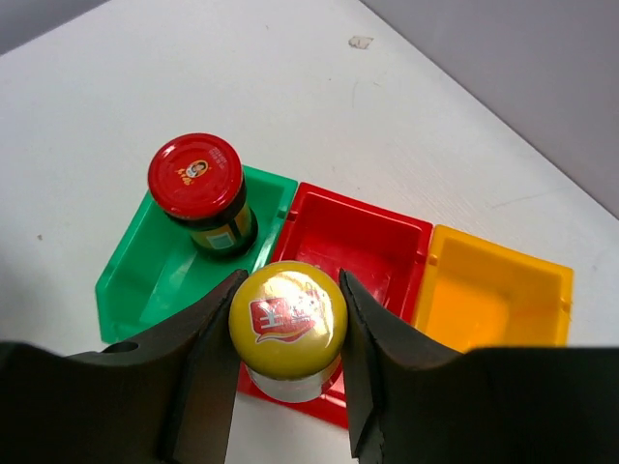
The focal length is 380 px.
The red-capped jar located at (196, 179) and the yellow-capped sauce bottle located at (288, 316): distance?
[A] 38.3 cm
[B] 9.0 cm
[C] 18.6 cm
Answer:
C
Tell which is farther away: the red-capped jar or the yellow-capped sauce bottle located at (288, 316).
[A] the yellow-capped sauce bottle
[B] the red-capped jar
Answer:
B
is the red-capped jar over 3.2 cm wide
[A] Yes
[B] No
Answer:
A
